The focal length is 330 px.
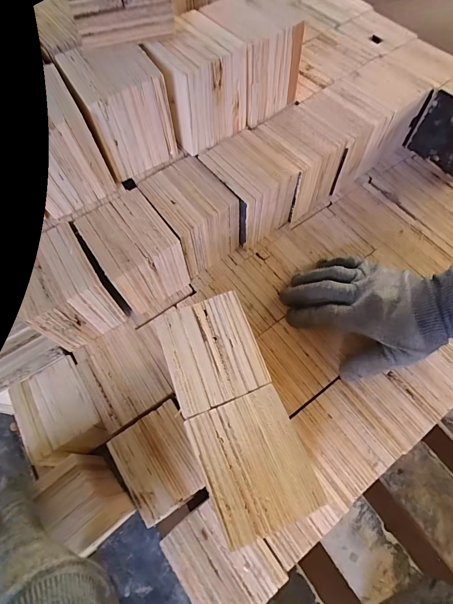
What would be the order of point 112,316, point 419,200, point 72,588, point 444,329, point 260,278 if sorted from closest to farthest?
point 72,588 → point 444,329 → point 112,316 → point 260,278 → point 419,200

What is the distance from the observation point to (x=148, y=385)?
36.3cm

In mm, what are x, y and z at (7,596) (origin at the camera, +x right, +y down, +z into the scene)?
(-145, 194, 218)

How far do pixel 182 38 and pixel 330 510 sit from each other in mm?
474

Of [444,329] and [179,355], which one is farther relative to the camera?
[444,329]

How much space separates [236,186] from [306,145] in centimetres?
10.5

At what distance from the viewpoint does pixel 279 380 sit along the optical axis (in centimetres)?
36.0

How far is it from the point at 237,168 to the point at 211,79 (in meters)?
0.09

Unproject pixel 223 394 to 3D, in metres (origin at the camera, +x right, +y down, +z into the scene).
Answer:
(-0.003, 0.074, 0.266)

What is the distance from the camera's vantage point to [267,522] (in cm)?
22.5

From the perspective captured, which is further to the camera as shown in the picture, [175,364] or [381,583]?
[381,583]

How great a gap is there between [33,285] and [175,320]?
147 millimetres

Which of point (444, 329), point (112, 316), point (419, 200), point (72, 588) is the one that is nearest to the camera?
point (72, 588)

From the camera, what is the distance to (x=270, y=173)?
1.218 ft

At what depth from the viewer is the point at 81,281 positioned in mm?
318

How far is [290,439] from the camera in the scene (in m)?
0.25

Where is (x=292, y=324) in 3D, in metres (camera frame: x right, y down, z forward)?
(0.076, 0.025, 0.382)

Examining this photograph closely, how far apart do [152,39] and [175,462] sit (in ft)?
1.37

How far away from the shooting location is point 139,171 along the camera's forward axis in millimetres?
371

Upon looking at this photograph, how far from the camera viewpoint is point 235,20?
341 mm

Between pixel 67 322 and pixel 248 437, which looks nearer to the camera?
pixel 248 437

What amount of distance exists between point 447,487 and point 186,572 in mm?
315

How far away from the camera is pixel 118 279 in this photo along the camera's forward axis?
323mm
